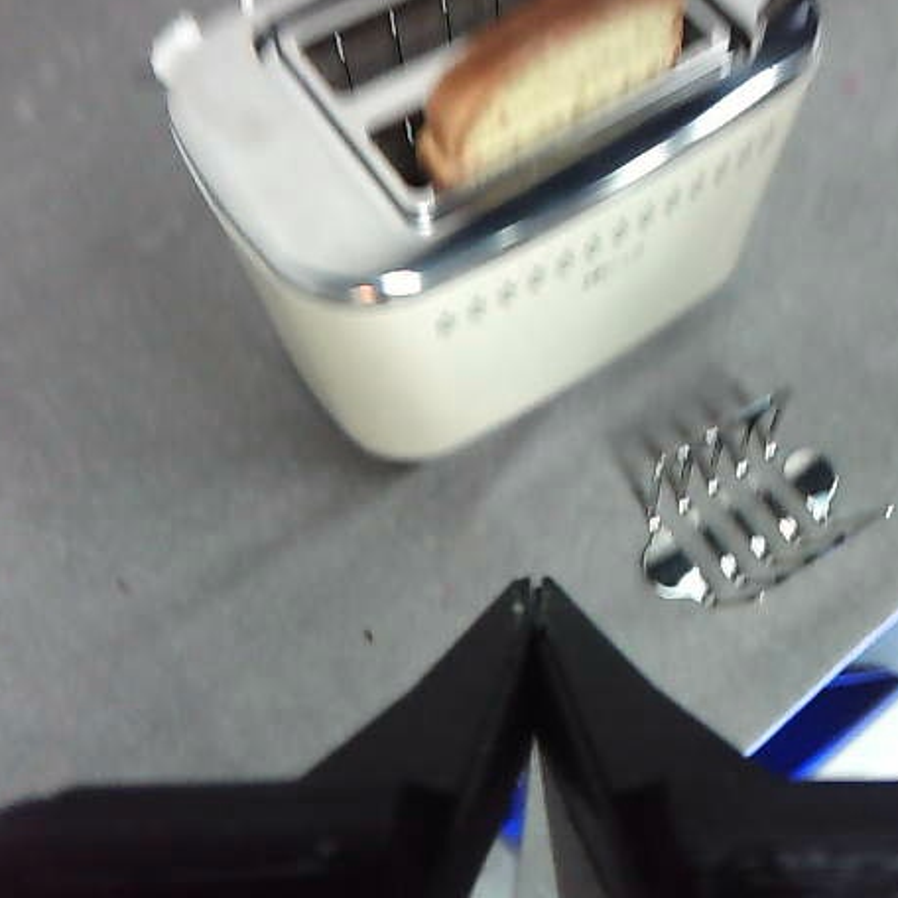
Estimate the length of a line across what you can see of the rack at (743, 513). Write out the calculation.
Real size ≈ 11.7 cm
Opposite edges: (640, 567), (821, 453)
Size in pixels = √((821 − 640)² + (567 − 453)²) = 214 px
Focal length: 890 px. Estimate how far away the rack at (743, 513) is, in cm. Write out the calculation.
Depth = focal length × real size ÷ size in pixels = 890 × 11.7 ÷ 214 = 48.7 cm
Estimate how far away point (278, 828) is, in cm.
5.4
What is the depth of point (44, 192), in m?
0.534
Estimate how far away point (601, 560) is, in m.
0.450
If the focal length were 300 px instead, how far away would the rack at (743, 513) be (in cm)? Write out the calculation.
Depth = focal length × real size ÷ size in pixels = 300 × 11.7 ÷ 214 = 16.4 cm
